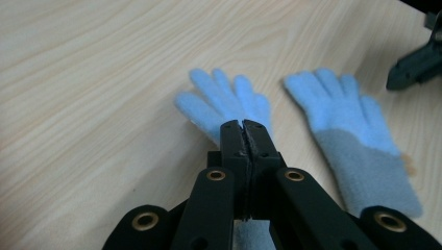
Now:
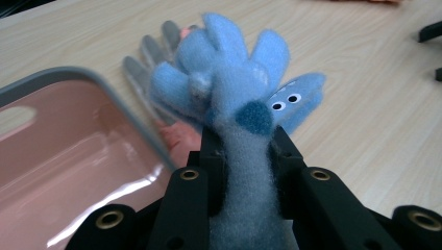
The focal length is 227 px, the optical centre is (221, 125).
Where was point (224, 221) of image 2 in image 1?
moved
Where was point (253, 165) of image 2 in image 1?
moved
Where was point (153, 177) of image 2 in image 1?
out of view
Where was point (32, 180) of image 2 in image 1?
out of view
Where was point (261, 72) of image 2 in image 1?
moved
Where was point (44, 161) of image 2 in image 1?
out of view
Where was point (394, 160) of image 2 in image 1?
hidden
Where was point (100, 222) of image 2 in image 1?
on the gripper
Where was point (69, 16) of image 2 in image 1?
out of view
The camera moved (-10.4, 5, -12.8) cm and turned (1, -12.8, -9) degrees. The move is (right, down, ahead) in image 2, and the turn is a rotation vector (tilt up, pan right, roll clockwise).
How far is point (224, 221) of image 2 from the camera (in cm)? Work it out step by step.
Match in image 1: it moved, so can't triangulate
Depth ≈ 7.3 cm
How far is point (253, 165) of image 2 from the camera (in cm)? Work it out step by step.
Match in image 1: it moved, so can't triangulate
Depth ≈ 8.0 cm
